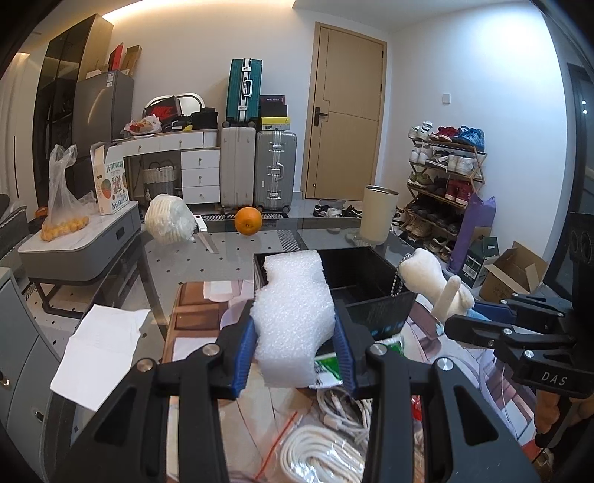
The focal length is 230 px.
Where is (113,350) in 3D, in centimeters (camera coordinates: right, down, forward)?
(-22.4, 12.7, 19.0)

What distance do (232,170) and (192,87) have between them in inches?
43.10

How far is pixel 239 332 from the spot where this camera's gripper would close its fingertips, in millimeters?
47

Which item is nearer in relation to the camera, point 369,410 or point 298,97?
point 369,410

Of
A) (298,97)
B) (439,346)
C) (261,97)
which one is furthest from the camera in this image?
(298,97)

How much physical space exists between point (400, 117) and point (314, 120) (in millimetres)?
984

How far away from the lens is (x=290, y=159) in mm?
1874

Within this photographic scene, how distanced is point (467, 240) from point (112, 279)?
1.716 meters

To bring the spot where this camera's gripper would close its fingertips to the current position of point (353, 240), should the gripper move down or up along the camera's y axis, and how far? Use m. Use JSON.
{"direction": "up", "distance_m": 0.050}

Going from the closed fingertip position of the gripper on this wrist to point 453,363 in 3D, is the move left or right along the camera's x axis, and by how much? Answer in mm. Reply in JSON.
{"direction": "right", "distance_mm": 59}

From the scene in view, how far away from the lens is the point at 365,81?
206.1 cm

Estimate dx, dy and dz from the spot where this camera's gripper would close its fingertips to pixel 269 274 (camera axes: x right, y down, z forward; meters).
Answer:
(-0.016, -0.018, 0.008)

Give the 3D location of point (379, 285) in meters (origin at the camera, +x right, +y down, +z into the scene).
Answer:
(0.119, 0.054, 0.308)

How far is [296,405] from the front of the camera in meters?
0.179

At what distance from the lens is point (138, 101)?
5.218ft

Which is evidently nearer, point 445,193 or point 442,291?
point 442,291

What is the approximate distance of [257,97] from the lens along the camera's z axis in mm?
1618

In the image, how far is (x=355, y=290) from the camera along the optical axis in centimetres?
35.2

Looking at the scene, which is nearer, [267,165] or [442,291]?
[442,291]

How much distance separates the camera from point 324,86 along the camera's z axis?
2.027 m

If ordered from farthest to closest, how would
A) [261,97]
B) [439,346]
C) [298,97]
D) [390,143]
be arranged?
1. [390,143]
2. [298,97]
3. [261,97]
4. [439,346]

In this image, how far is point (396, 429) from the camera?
0.133 feet

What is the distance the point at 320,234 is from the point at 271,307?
0.466 metres

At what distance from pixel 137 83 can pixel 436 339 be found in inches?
114.19

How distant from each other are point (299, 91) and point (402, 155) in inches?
51.26

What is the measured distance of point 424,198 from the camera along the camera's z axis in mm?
1791

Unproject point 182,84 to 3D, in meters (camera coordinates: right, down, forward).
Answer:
(-1.154, -1.641, 1.662)
